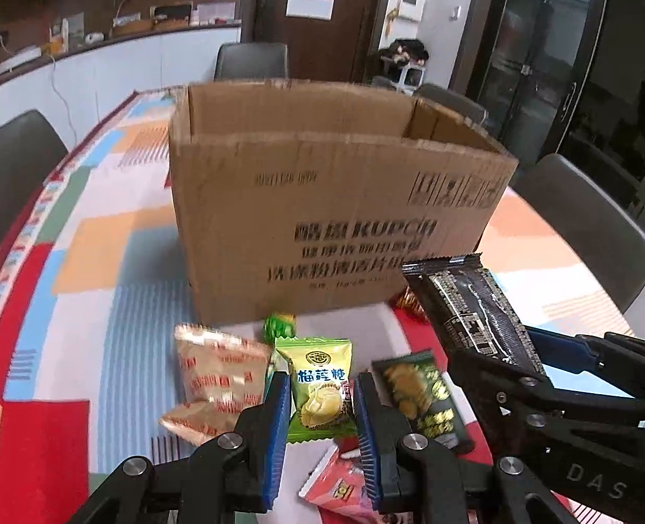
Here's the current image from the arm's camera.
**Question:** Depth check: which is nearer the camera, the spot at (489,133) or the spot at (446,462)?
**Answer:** the spot at (446,462)

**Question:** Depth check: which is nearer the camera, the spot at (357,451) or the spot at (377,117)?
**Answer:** the spot at (357,451)

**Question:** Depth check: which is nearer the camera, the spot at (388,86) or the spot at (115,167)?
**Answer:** the spot at (115,167)

